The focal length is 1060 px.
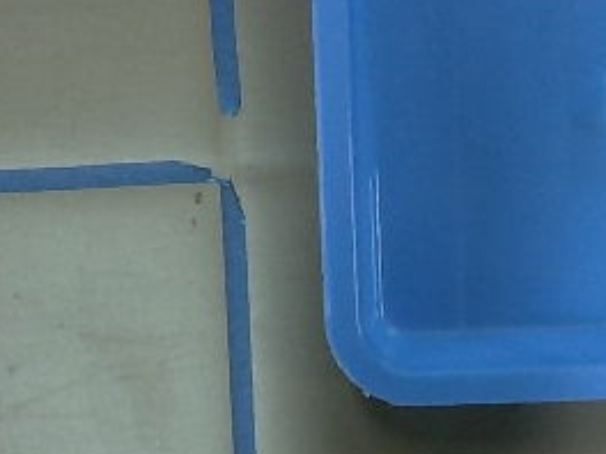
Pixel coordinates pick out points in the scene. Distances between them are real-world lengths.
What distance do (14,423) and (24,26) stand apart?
0.174 m

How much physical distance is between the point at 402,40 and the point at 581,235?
0.375 feet

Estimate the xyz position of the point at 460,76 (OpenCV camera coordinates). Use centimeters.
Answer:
(6.7, -6.4, 45.1)

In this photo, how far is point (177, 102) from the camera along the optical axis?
0.456 m

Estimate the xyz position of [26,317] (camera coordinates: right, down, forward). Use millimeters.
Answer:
(-121, 40, 468)

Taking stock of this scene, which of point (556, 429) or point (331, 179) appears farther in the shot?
point (556, 429)

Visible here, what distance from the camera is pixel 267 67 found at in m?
0.453

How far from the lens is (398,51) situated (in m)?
0.450

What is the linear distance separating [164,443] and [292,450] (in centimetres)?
5.7

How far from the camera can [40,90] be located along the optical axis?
0.456 m

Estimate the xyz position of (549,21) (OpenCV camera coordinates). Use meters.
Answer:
(0.104, -0.087, 0.448)

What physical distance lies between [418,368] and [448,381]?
0.047 feet

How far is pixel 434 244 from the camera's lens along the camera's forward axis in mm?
460

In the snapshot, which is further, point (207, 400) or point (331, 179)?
point (207, 400)

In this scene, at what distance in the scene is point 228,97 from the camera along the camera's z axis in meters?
0.455

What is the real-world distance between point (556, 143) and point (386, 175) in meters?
0.074

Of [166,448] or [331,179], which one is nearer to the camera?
[331,179]

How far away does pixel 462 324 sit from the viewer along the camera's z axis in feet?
1.524

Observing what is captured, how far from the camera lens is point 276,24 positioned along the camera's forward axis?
0.451 metres

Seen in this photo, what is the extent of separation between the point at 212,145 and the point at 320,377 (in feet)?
0.368

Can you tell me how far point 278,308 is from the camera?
46.6 centimetres
